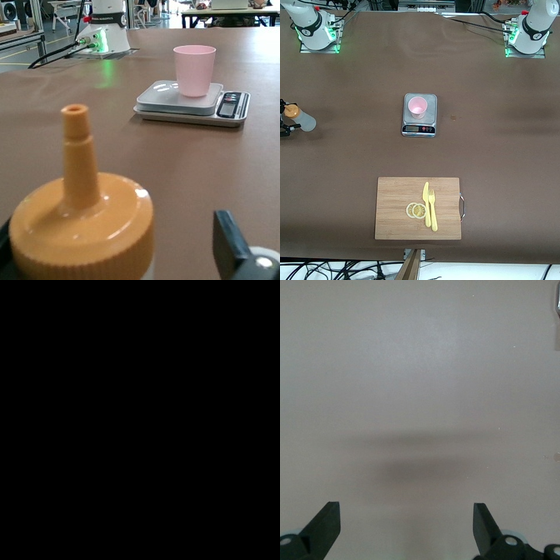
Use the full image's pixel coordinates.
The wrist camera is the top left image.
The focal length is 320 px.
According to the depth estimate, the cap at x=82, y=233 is 4.3 in from the camera.
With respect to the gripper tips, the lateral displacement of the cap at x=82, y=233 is 0.5 in left.
